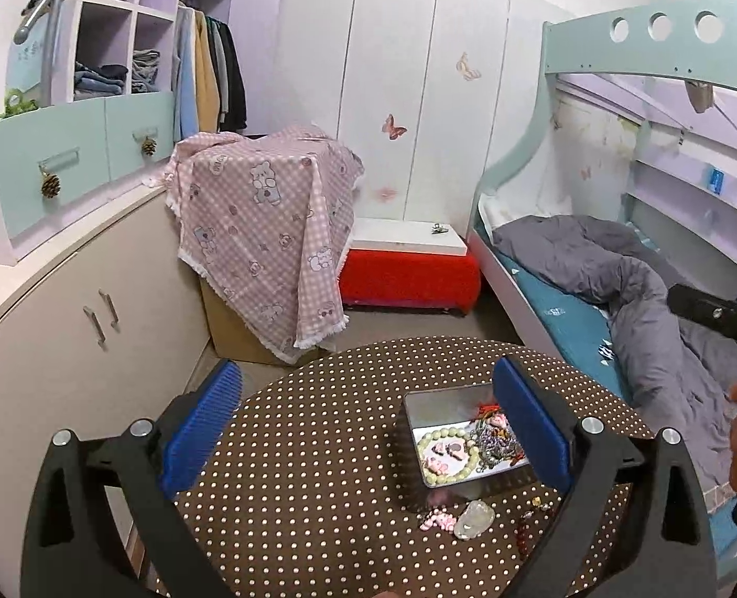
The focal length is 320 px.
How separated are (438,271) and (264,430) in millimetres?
1286

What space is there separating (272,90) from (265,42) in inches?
9.83

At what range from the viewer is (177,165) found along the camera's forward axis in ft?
2.62

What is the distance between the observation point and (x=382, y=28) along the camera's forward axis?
1.13 meters

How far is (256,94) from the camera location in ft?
3.97

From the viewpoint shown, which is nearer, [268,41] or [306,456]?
[306,456]

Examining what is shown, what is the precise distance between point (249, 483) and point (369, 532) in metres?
0.11

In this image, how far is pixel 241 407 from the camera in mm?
311

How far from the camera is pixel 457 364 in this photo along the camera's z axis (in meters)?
0.40

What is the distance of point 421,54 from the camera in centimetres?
120.7

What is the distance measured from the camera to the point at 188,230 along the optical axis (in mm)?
891

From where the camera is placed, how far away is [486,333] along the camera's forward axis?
1557mm

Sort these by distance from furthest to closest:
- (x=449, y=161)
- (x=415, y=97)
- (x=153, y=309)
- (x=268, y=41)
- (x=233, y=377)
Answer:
(x=449, y=161) > (x=415, y=97) > (x=268, y=41) > (x=153, y=309) > (x=233, y=377)

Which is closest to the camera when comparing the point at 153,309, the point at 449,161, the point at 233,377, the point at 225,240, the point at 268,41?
the point at 233,377

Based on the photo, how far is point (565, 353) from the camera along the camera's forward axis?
85.5 centimetres

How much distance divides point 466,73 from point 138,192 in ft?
4.93

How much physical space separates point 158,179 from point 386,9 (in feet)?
4.19

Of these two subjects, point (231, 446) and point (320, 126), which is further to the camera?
point (320, 126)

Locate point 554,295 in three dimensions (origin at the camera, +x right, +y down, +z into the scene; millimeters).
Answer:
(707, -2, 1091)

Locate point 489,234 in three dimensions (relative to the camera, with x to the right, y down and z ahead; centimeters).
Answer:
(58.6, -30.6, 147.0)

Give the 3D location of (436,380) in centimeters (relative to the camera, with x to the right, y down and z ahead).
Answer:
(8.0, 9.8, 37.2)

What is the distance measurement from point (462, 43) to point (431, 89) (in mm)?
315

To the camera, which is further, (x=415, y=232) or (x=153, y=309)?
(x=415, y=232)
